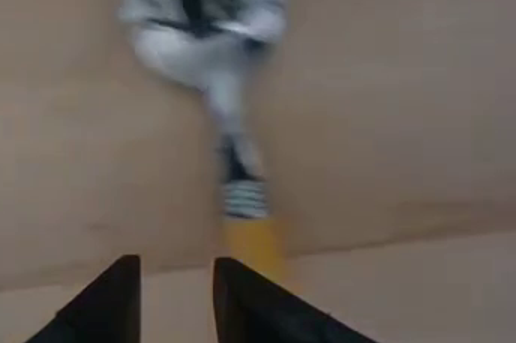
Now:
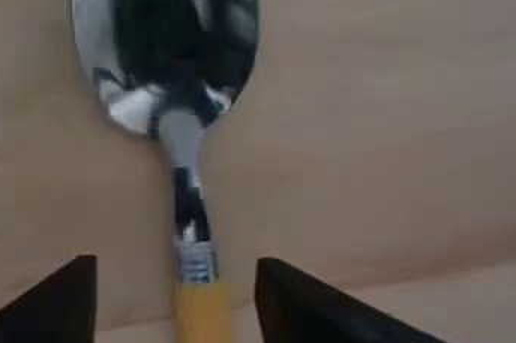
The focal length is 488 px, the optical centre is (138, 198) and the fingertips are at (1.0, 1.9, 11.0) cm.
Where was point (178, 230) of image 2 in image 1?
[223, 172]
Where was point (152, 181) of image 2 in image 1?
[199, 128]
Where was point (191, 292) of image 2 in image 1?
[239, 228]
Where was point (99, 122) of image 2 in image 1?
[155, 76]
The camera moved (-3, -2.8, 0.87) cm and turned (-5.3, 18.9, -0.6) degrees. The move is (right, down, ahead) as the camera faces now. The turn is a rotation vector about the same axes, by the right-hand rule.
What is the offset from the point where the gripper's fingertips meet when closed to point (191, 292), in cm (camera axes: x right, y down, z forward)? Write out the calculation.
Match in image 1: (239, 228)
Lens distortion: small
Corrected for the turn = (239, 228) rotated by (5.3, -18.9, 0.6) degrees = (76, 183)
Parallax in x = 76 - 191 = -115 px
Pixels from centre = 76 - 138 = -62 px
Depth = (focal length · move right - pixels from centre · move ahead) / parallax = (488 · (-3) - (-62) · 0.87) / (-115) = (-1464 - (-53.94)) / (-115) = -1410.06 / (-115) = 12.3 cm
Right of the camera = (x - centre x) · depth / focal length = (191 - 138) · 12.3 / 488 = 1.3 cm
Down from the camera = (y - centre y) · depth / focal length = (292 - 198) · 12.3 / 488 = 2.4 cm
Offset = (right, down, depth) - fingertips = (1.3, 2.4, 12.3) - (1.0, 1.9, 11.0) = (0.3, 0.5, 1.3) cm
Between the fingers? maybe
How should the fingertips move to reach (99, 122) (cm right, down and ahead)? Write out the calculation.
Match in image 1: (155, 76)
Lens distortion: small
Corrected for the turn = (155, 76) rotated by (5.3, -18.9, 0.6) degrees = (-11, 19)
Parallax in x = -11 - 99 = -110 px
Pixels from centre = -11 - 138 = -149 px
Depth = (focal length · move right - pixels from centre · move ahead) / parallax = (488 · (-3) - (-149) · 0.87) / (-110) = (-1464 - (-129.63)) / (-110) = -1334.37 / (-110) = 12.1 cm
Right of the camera = (x - centre x) · depth / focal length = (99 - 138) · 12.1 / 488 = -1.0 cm
Down from the camera = (y - centre y) · depth / focal length = (122 - 198) · 12.1 / 488 = -1.9 cm
Offset = (right, down, depth) - fingertips = (-1.0, -1.9, 12.1) - (1.0, 1.9, 11.0) = (-2.0, -3.8, 1.1) cm
Between the fingers? no
